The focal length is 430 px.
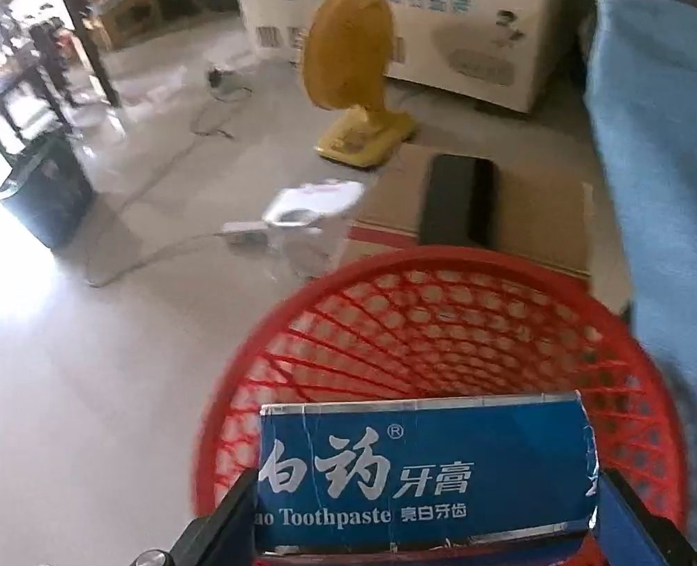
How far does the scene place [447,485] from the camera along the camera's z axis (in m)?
0.09

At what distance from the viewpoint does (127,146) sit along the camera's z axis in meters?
1.37

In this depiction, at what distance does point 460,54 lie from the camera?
1.03 meters

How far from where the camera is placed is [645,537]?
5.8cm

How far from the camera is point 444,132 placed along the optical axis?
112.0 cm

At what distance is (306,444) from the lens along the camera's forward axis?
97mm

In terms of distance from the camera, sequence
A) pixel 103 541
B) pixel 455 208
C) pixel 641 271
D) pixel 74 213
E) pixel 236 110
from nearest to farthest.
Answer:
1. pixel 641 271
2. pixel 455 208
3. pixel 103 541
4. pixel 74 213
5. pixel 236 110

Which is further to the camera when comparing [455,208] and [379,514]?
[455,208]

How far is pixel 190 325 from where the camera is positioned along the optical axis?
2.879 ft

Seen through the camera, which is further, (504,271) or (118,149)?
(118,149)

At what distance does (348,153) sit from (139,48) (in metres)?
2.02

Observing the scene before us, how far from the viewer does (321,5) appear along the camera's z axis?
2.595 feet

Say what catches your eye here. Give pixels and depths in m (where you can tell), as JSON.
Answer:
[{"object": "red mesh basket", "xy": [358, 323]}, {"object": "white kettle", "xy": [311, 220], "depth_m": 0.715}, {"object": "blue toothpaste box", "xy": [423, 478], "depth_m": 0.090}, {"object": "yellow fan", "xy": [352, 79], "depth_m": 0.938}, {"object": "black box", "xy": [45, 192]}]

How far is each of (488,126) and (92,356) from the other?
1.19 m

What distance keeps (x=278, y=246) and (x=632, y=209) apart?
70.2cm

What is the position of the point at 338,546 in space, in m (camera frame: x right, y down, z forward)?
(-0.004, 0.059, 0.084)

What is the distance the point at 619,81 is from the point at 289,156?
3.284ft

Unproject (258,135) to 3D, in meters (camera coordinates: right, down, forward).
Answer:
(-0.283, -0.450, 1.231)
